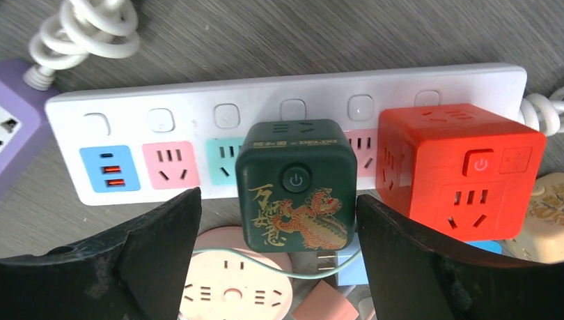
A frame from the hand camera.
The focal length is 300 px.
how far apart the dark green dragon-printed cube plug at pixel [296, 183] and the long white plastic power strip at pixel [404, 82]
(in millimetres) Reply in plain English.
distance from the dark green dragon-printed cube plug at pixel [296, 183] to the long white plastic power strip at pixel [404, 82] is roughly 99 millimetres
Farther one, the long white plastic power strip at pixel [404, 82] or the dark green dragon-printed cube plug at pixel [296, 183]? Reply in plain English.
Between the long white plastic power strip at pixel [404, 82] and the dark green dragon-printed cube plug at pixel [296, 183], the one lying at greater depth is the long white plastic power strip.
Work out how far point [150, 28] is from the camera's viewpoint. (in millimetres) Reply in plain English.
Point [150, 28] sits 197 millimetres from the camera.
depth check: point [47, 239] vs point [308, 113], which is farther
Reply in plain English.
For point [47, 239] versus point [308, 113], the deeper object is point [47, 239].
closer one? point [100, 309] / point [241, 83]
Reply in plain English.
Of point [100, 309] and point [241, 83], the shallower in depth is point [100, 309].
